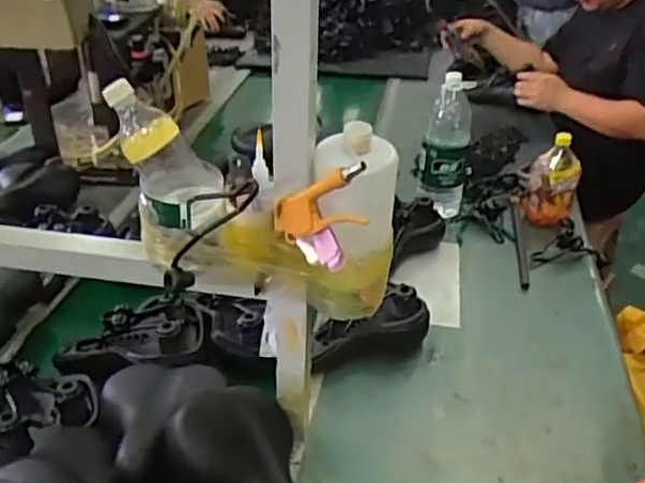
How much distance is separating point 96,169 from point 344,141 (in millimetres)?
1017

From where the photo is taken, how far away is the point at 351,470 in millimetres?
918

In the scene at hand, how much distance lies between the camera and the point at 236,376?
979mm

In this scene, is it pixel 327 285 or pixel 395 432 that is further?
pixel 395 432

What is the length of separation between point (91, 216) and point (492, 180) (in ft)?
2.855

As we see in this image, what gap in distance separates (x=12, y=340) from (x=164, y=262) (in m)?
0.469

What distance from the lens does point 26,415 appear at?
3.076 feet

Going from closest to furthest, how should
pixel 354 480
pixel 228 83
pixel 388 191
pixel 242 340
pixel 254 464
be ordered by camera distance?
pixel 388 191
pixel 254 464
pixel 354 480
pixel 242 340
pixel 228 83

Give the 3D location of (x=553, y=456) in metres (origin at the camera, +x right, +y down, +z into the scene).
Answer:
(0.325, 0.304, 0.946)

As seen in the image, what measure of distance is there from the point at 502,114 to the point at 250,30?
1.286 meters

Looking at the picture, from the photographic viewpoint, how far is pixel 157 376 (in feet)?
3.146

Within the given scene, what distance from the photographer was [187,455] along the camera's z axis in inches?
31.63

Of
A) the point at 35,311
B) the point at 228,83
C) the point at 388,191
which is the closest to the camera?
the point at 388,191

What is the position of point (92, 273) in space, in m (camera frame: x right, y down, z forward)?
(-0.297, 0.041, 0.852)

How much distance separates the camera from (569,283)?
4.221ft

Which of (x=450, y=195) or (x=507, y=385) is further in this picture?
(x=450, y=195)

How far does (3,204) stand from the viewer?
1306 mm

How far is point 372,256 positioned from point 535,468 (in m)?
0.409

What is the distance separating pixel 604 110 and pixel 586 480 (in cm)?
106.3

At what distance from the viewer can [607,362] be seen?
108.7 centimetres

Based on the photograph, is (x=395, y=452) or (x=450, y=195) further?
(x=450, y=195)

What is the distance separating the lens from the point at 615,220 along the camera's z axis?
2081 millimetres

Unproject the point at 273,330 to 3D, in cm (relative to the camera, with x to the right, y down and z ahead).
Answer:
(-6.6, 11.9, 88.7)
